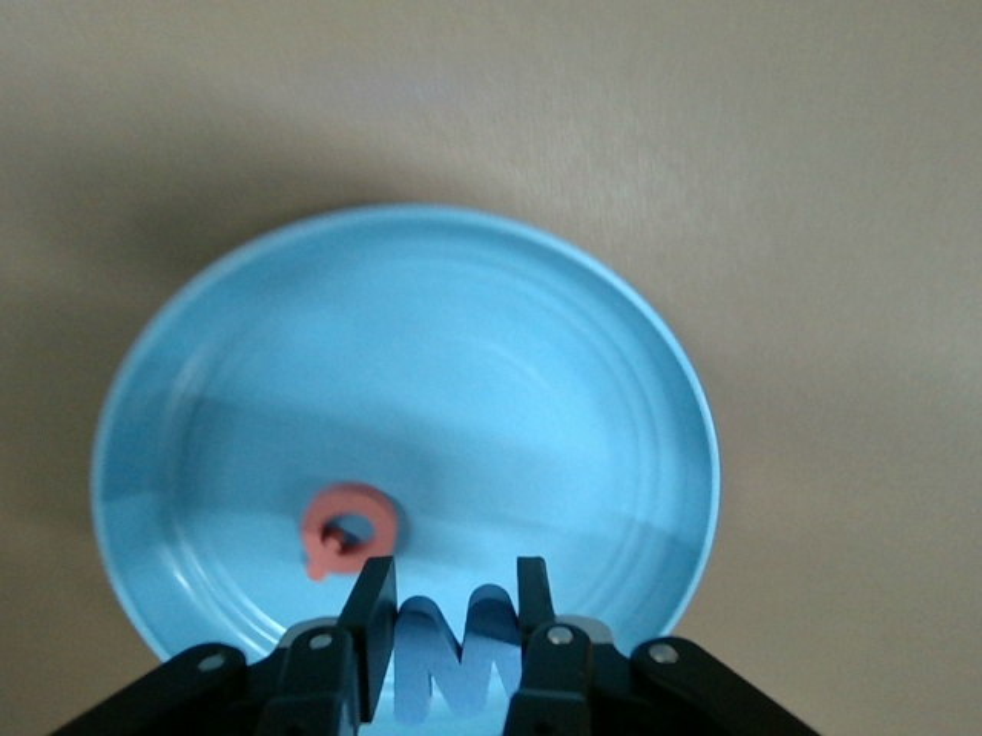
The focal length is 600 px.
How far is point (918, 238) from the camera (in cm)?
20.5
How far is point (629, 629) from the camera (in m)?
0.22
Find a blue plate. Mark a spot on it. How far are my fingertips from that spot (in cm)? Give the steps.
Where the fingertips would meet: at (455, 586), depth ~ 16.4 cm
Blue plate: at (441, 356), depth ~ 19.7 cm
Forward = object depth - fingertip depth = 19.7 - 16.4 = 3.3 cm
Right of the fingertips ~ -0.7 cm
Down from the fingertips ~ -6.4 cm
Straight-line distance = sqrt(forward**2 + right**2 + down**2) = sqrt(3.3**2 + (-0.7)**2 + (-6.4)**2) = 7.2 cm
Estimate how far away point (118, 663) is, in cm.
22.2
